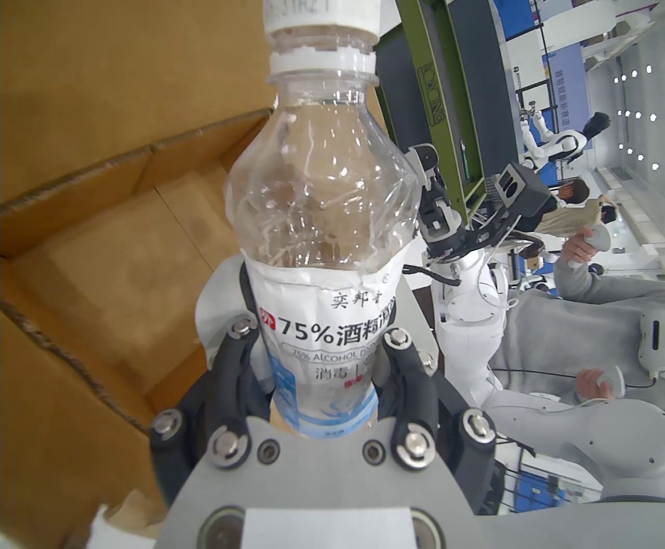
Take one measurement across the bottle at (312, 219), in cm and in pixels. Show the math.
Physical span ~ 6.0 cm
Edge pixels: (228, 219), (415, 219)
Apparent span = 415 - 228 = 187 px
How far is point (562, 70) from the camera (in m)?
3.127
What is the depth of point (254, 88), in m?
0.245
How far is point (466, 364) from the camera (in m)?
0.471
